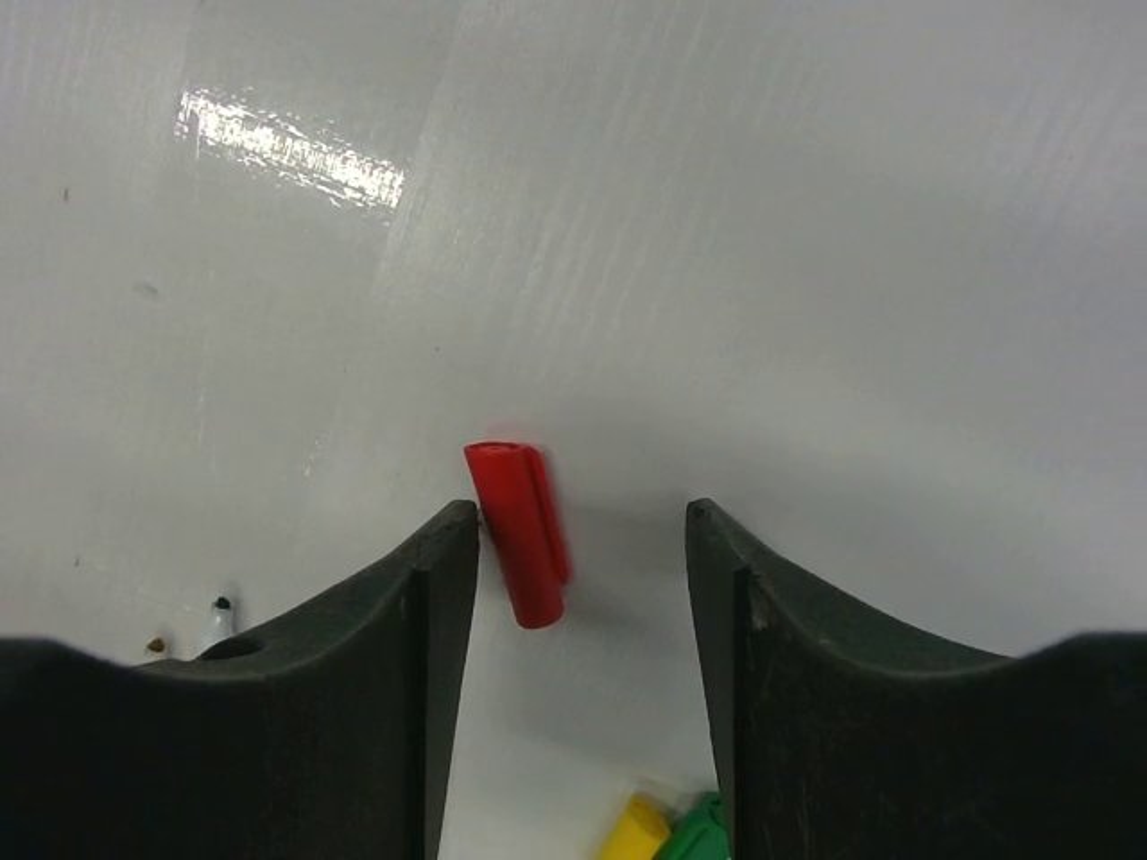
Along the camera's axes, how far is it from the yellow cap at (642, 832) to the red cap at (511, 482) in each of left/right, up/down and forward/back?
A) 0.03 m left; 0.08 m down; 0.02 m back
B) 0.03 m left; 0.08 m up; 0.02 m back
C) 0.03 m right; 0.08 m up; 0.02 m back
D) 0.03 m right; 0.08 m down; 0.02 m back
B)
Is the red cap at (511, 482) less than 0.03 m in width?
A) Yes
B) No
A)
